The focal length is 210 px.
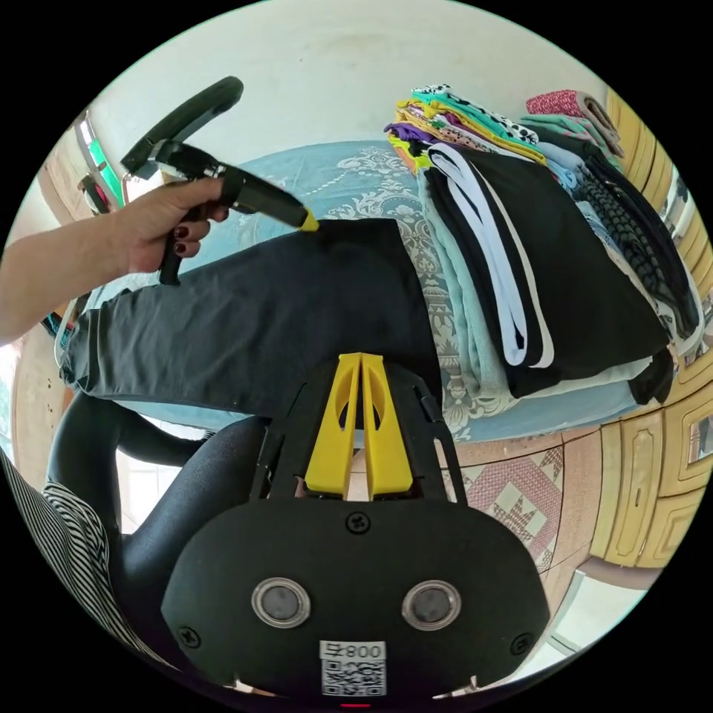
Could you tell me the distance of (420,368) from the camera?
0.783ft

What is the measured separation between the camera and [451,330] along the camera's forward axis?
0.865 feet

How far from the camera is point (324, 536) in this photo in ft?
0.136

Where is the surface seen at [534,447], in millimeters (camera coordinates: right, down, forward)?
(892, 432, 785)

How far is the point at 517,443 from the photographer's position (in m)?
0.805

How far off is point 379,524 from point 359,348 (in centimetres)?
21.6

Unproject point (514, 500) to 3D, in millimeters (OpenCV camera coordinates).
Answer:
(752, 668, 709)

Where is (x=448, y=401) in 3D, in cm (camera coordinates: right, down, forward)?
(10.8, 4.7, 23.7)

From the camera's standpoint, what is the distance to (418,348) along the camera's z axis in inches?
9.72

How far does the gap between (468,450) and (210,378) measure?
986 millimetres

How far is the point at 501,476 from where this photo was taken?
2.495 ft

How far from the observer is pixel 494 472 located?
77.1 centimetres

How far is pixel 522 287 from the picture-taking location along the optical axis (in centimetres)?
14.7

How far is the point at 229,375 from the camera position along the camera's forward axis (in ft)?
0.830
